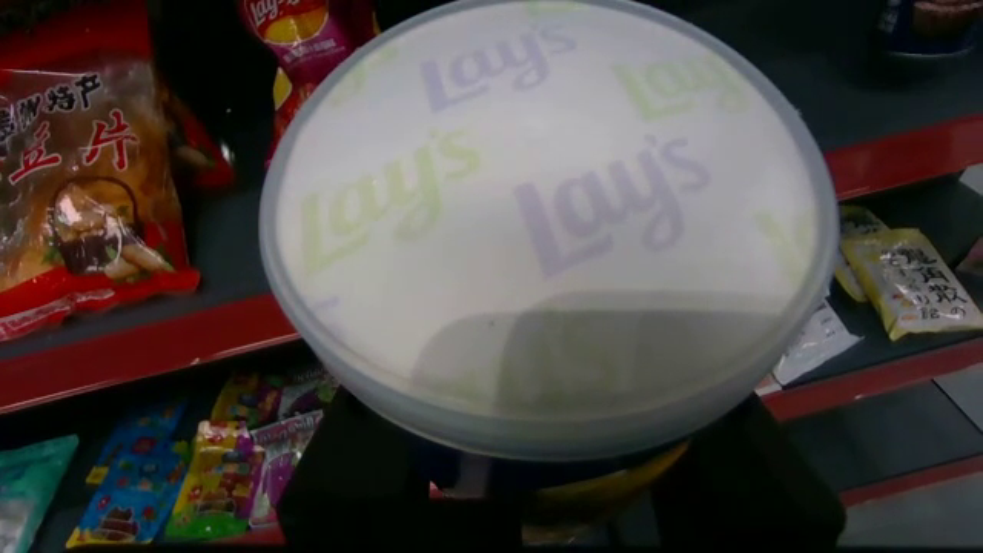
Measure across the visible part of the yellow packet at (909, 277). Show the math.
True size ≈ 17.7 cm
Endpoints: (883, 230), (939, 331)
Size in the image = √((939 - 883)² + (331 - 230)²) = 115 px
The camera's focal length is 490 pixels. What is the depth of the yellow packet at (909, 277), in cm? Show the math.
Distance from the camera = focal length × true size / size in the image = 490 × 17.7 / 115 = 75.4 cm
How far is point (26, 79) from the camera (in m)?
0.393
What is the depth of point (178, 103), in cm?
46.7
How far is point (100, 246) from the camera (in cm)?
35.5
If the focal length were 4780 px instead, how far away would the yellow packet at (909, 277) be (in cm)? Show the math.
Distance from the camera = focal length × true size / size in the image = 4780 × 17.7 / 115 = 735.7 cm
